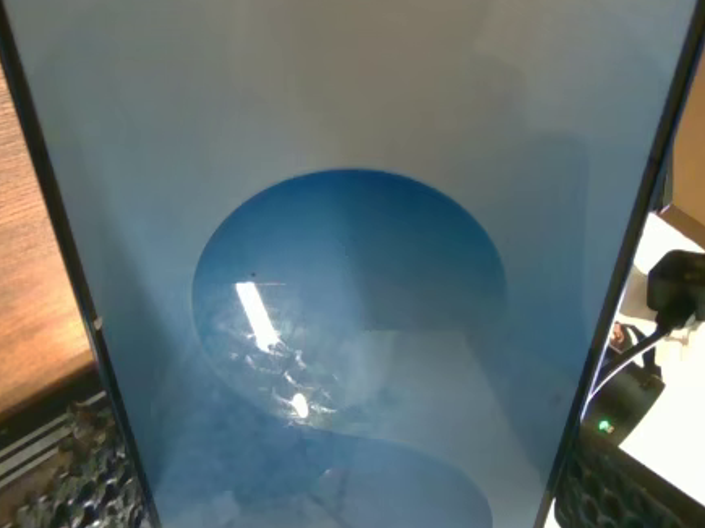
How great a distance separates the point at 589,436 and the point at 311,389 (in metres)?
0.04

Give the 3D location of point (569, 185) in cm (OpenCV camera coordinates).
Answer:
(2.8, -1.0, 6.7)

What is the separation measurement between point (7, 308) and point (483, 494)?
0.29m

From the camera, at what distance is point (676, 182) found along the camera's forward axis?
29.07 inches

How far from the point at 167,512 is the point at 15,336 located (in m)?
0.27

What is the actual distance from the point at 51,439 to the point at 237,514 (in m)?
0.33

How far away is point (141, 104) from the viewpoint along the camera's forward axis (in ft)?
0.20

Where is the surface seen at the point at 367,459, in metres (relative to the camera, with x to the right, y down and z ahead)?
(0.003, 0.033, 0.089)

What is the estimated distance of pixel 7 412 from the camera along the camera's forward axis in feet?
1.11

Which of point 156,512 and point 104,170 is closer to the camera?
point 104,170

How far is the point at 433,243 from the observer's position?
71mm

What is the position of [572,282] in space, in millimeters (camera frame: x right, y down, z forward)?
(31, 3, 74)

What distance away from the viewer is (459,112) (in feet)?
0.20

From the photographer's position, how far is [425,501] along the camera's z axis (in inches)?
3.78

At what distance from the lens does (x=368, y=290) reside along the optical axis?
0.07m

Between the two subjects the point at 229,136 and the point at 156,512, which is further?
the point at 156,512

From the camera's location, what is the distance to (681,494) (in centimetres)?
6.6

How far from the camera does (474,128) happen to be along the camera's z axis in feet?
0.21

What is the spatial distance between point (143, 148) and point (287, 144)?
0.02m

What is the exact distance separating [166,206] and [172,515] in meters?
0.06

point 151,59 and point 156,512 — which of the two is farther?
point 156,512
